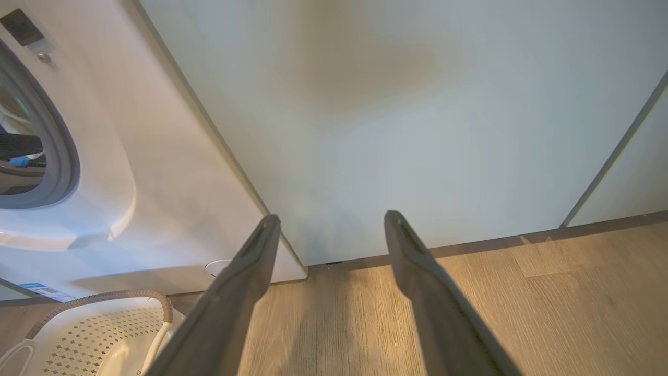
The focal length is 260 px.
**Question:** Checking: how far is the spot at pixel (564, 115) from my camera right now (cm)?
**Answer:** 23.8 centimetres from the camera.

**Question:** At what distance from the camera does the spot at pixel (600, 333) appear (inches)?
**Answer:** Depth: 14.1 inches.

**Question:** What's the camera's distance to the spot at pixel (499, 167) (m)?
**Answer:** That's 0.286 metres.

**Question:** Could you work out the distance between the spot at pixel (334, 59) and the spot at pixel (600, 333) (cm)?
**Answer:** My estimate is 53.3 centimetres.

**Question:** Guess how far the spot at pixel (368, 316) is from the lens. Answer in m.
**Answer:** Maybe 0.445 metres.

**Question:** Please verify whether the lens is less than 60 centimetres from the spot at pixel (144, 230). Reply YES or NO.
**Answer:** YES

